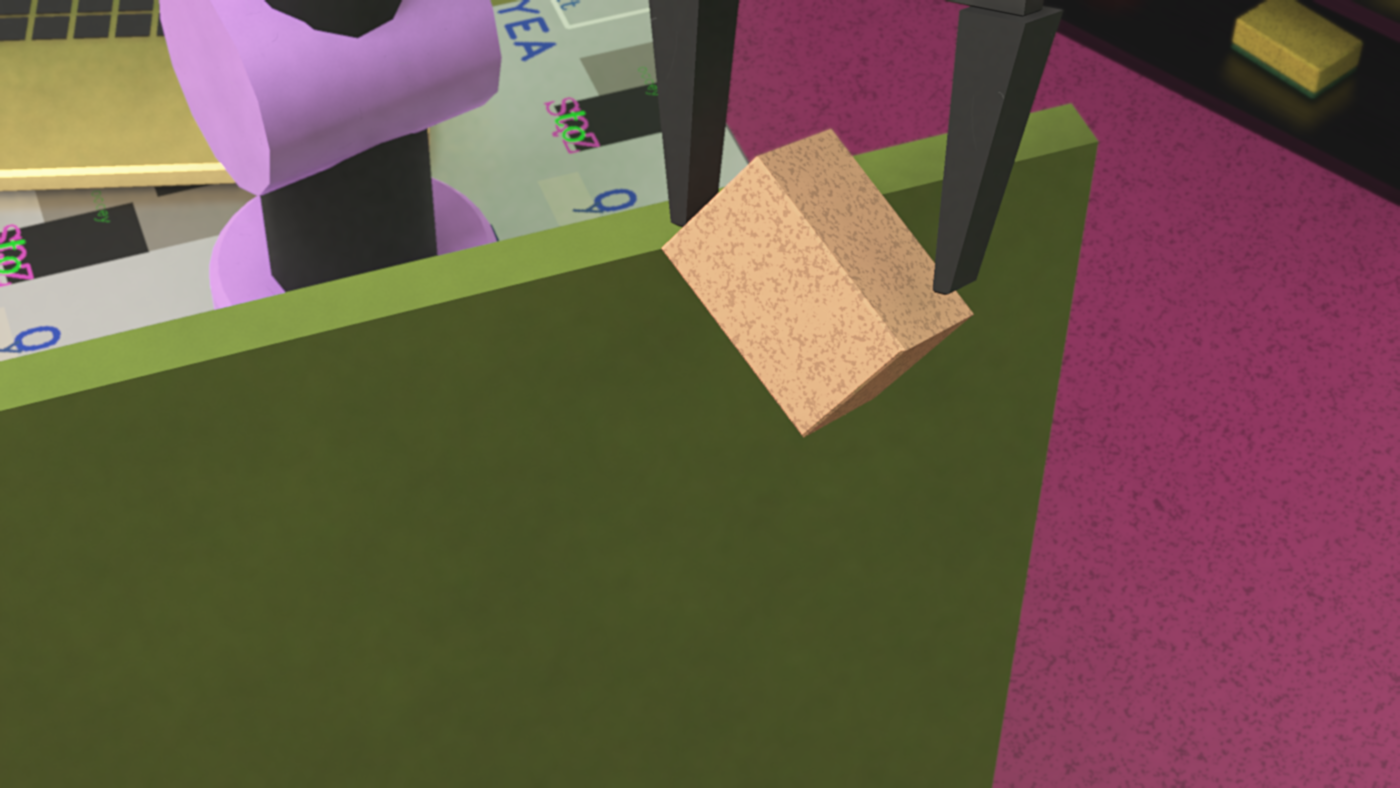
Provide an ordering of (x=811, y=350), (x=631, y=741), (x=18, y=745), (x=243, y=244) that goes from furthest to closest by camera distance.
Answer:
(x=243, y=244)
(x=631, y=741)
(x=18, y=745)
(x=811, y=350)

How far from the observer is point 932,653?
1033mm

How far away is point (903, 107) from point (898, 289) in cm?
170.0

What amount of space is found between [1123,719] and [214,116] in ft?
3.61

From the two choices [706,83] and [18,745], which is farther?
[18,745]

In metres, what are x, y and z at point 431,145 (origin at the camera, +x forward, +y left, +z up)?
(1.197, 0.121, 0.112)

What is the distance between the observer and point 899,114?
7.858 feet

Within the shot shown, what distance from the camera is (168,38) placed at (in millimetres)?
1023

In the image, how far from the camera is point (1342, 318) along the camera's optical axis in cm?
222.4

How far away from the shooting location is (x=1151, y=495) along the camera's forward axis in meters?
2.09

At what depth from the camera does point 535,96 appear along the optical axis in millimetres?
1222

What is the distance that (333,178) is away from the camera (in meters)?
1.02

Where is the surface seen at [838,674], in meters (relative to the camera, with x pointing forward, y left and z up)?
(1.020, -0.053, -0.108)

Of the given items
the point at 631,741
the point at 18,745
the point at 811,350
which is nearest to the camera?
the point at 811,350

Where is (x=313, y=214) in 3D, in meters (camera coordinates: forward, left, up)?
(1.035, 0.151, 0.070)

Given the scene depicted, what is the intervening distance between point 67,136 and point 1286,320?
1298 millimetres

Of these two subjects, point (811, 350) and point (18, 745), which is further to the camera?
point (18, 745)

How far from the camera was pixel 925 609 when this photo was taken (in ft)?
3.31

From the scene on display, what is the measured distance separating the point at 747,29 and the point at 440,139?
130.5 cm

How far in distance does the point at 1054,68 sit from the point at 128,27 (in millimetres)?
1355

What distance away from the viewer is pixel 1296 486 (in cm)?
209.4

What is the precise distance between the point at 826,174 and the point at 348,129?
306mm

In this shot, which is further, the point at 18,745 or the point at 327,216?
the point at 327,216
